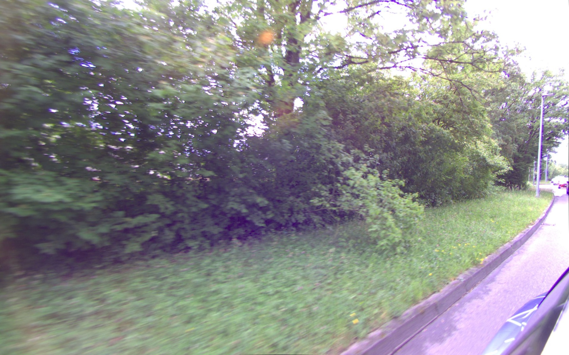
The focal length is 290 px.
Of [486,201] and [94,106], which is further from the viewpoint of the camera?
[486,201]

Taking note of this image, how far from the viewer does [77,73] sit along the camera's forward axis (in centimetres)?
316

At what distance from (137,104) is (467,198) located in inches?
561

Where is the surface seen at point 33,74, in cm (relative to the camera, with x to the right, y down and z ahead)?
(-256, -100, 304)

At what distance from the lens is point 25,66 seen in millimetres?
3192

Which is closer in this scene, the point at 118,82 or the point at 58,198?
the point at 58,198

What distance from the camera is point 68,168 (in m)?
3.63

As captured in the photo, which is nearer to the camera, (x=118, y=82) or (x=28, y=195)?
(x=28, y=195)

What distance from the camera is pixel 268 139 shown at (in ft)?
17.3

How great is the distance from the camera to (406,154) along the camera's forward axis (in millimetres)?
8967

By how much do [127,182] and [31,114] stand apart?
1286mm

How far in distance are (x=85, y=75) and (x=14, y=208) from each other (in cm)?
154

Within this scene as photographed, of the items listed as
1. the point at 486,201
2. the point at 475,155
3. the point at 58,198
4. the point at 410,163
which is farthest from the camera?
the point at 475,155

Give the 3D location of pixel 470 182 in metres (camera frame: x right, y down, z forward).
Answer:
(10.04, 0.43, 15.59)

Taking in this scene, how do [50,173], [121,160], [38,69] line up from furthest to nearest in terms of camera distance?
[121,160] → [38,69] → [50,173]

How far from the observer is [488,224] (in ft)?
23.0

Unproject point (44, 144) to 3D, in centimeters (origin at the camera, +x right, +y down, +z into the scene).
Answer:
(-345, -42, 430)

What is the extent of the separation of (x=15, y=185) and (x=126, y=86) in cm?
156

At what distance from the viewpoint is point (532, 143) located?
26512 mm

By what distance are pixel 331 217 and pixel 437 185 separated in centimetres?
700

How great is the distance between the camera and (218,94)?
362 centimetres

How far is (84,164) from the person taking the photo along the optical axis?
12.0 feet

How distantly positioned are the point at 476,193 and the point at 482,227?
8759mm
